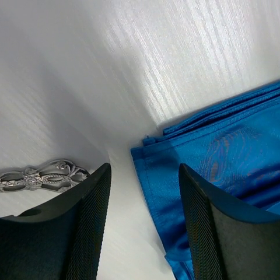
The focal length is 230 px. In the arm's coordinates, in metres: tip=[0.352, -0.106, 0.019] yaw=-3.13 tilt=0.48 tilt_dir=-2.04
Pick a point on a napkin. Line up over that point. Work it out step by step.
Napkin: at (242, 163)
Going straight down, the gripper lands at: (141, 163)
Offset right in the image ≈ 0.082 m
Offset up in the image ≈ -0.013 m
Image right, in the arm's axes = (cos(yaw), sin(yaw)) = (cos(-3.13), sin(-3.13)) = (-1.000, -0.012)
Image up, in the arm's axes = (-sin(yaw), cos(yaw)) = (0.012, -1.000)
Move = offset right * image right + offset up * image up = 0.082 * (-1.000, -0.012) + (-0.013) * (0.012, -1.000) = (-0.082, 0.012) m
Target = tip + move = (0.352, -0.106) + (-0.082, 0.012) = (0.270, -0.094) m
Length of the move = sqrt((-0.082)^2 + 0.012^2) = 0.083 m
Lined up already (within 0.02 m)? 0.083 >= 0.02, so no
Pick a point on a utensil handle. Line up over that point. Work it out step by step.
Utensil handle: at (26, 178)
Going straight down, the gripper lands at: (141, 163)
Offset right in the image ≈ -0.071 m
Offset up in the image ≈ 0.002 m
Image right, in the arm's axes = (cos(yaw), sin(yaw)) = (cos(-3.13), sin(-3.13)) = (-1.000, -0.012)
Image up, in the arm's axes = (-sin(yaw), cos(yaw)) = (0.012, -1.000)
Move = offset right * image right + offset up * image up = -0.071 * (-1.000, -0.012) + 0.002 * (0.012, -1.000) = (0.071, -0.001) m
Target = tip + move = (0.352, -0.106) + (0.071, -0.001) = (0.423, -0.107) m
Length of the move = sqrt(0.071^2 + (-0.001)^2) = 0.071 m
Lined up already (within 0.02 m)? 0.071 >= 0.02, so no
